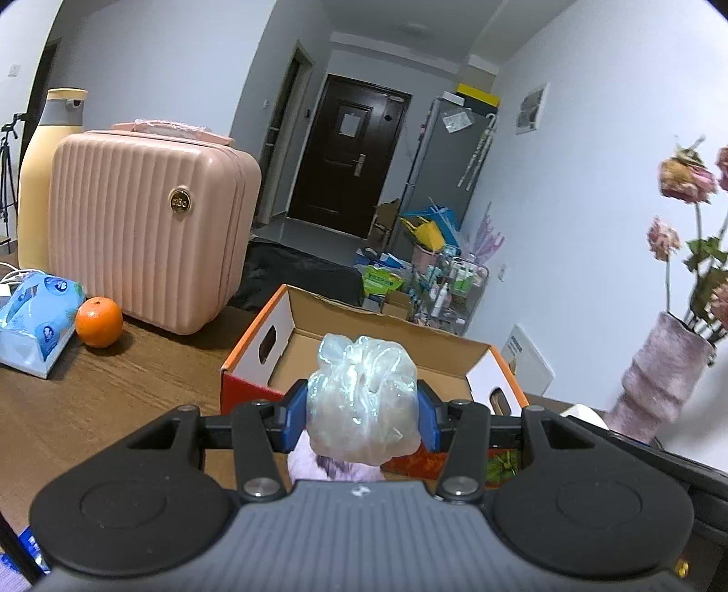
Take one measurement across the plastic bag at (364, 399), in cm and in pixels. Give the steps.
True size ≈ 5.4 cm
Endpoints: (360, 463), (369, 337)
Size in the image = √((369 - 360)² + (463 - 337)²) = 126 px
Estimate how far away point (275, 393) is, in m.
0.267
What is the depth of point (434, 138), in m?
2.563
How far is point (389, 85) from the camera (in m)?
3.834
